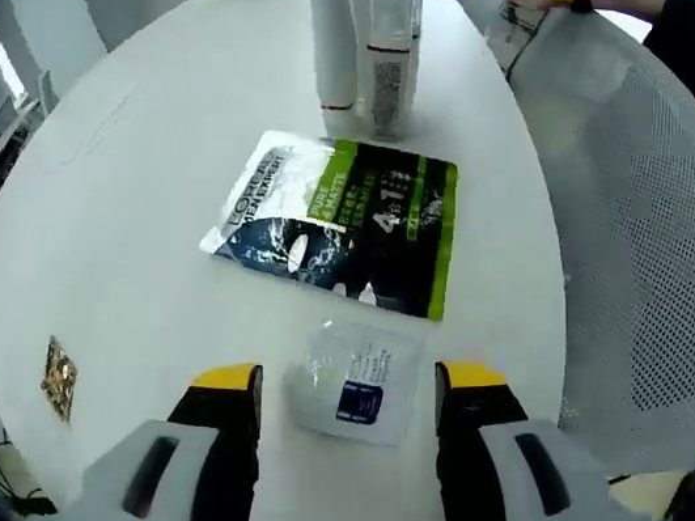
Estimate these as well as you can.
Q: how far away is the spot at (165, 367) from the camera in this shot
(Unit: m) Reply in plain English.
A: The spot at (165, 367) sits 0.143 meters from the camera.
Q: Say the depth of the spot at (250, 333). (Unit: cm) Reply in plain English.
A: Seen from the camera, the spot at (250, 333) lies at a depth of 15.4 centimeters.
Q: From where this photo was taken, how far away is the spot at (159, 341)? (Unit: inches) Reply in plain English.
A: From the lens, the spot at (159, 341) is about 5.9 inches away.
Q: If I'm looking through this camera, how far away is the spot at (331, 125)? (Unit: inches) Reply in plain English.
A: From where the picture was taken, the spot at (331, 125) is about 7.8 inches away.
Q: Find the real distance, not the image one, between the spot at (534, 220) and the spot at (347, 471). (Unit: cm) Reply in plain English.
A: In the real scene, the spot at (534, 220) and the spot at (347, 471) are separated by 21.5 centimeters, point to point.
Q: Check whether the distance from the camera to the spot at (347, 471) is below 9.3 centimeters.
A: no
